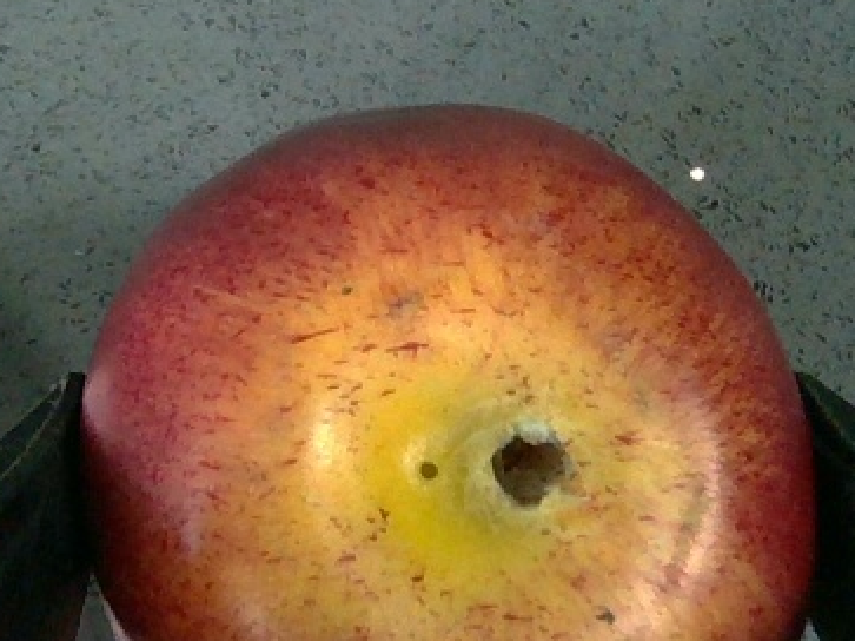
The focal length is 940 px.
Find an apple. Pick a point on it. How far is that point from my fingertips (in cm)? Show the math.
Where the fingertips would meet: pixel (422, 412), depth ≈ 10.2 cm
Apple: pixel (448, 453), depth ≈ 7.6 cm
Ahead = object depth - fingertip depth = 7.6 - 10.2 = -2.6 cm
Right of the fingertips ≈ 0.0 cm
Down from the fingertips ≈ -0.2 cm
Total distance = sqrt(ahead^2 + right^2 + down^2) = sqrt((-2.6)^2 + 0.0^2 + (-0.2)^2) = 2.6 cm
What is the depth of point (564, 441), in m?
0.077
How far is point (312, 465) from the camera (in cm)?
7.5
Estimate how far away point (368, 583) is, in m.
0.073
